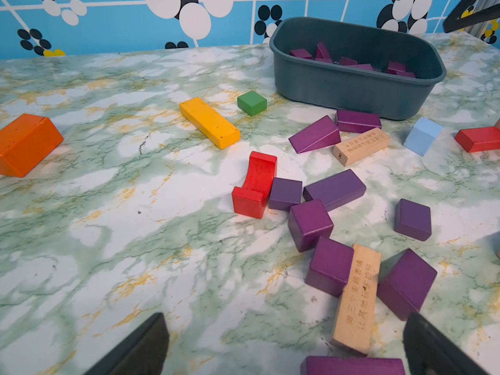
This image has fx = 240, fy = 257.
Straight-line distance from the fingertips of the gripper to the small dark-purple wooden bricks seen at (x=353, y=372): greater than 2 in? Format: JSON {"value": true}
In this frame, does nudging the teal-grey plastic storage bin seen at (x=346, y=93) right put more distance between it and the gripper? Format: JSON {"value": true}
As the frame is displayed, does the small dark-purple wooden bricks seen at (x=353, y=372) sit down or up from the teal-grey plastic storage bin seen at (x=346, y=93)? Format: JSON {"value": "down"}
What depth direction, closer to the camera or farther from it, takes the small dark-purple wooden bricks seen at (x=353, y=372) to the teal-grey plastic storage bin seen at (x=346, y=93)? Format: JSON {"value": "farther"}
